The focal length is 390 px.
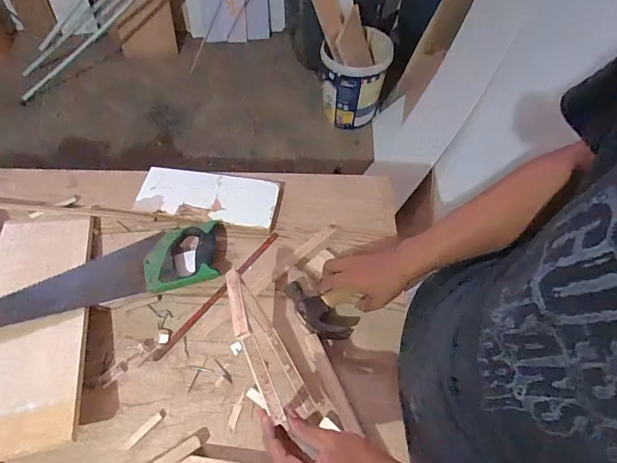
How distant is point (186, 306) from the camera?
686 mm

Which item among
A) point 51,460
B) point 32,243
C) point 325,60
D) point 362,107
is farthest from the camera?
point 362,107

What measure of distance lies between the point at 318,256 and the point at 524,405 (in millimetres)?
427

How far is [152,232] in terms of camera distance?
76.7 cm

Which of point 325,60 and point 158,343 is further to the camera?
point 325,60

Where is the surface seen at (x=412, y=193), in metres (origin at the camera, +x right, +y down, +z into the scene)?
(0.385, -0.143, 1.506)

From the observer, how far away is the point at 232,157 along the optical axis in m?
2.03

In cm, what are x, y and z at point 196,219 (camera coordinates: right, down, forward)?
(-22.4, -2.3, 76.6)

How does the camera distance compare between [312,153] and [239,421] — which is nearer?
[239,421]

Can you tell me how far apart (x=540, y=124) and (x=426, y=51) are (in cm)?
90.1

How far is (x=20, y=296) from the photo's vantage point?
0.62 m

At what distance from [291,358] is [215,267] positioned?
215 millimetres

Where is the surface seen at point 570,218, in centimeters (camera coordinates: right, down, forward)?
(20.0, -1.0, 31.8)

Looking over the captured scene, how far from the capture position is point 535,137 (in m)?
1.17

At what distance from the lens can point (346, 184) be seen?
837 mm

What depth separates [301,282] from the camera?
2.328 ft

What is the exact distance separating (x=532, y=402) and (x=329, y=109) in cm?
176.9

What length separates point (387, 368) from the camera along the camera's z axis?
2.102ft

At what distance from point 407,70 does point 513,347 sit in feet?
5.88

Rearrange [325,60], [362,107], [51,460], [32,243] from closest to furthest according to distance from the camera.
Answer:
[51,460] → [32,243] → [325,60] → [362,107]

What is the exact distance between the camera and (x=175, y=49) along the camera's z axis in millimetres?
2408

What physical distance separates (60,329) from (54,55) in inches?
89.93
